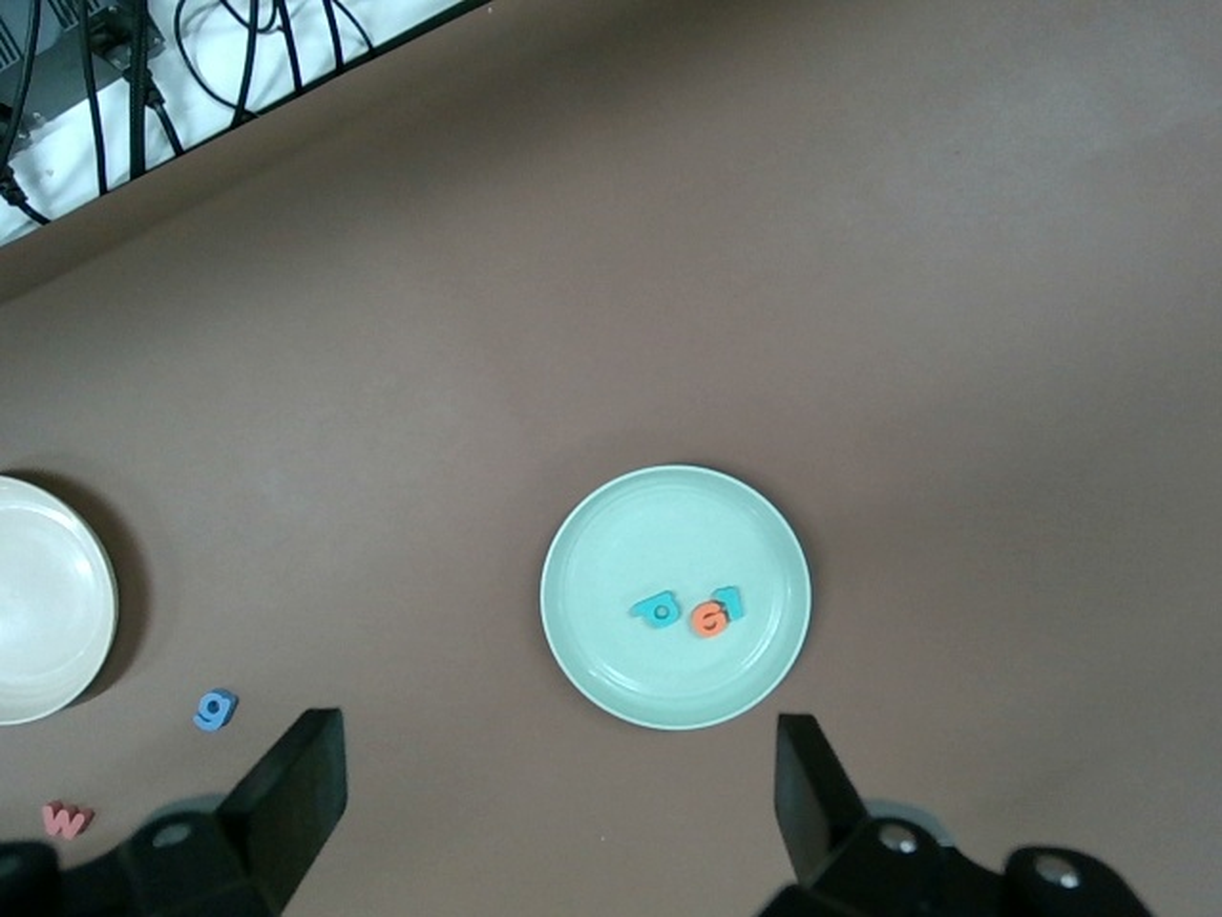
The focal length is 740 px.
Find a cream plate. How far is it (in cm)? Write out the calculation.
Pixel: (48, 598)
Edge pixels: (60, 499), (60, 709)
Size in pixels = 709 - 499 = 210 px
Actual size ≈ 17.0 cm
Depth = focal length * actual size / size in pixels = 740 * 17.0 / 210 = 59.9 cm
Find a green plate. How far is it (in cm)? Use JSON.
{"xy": [678, 598], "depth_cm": 56.6}
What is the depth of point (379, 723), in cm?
59.0
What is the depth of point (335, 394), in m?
0.573
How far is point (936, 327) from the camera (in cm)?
54.7
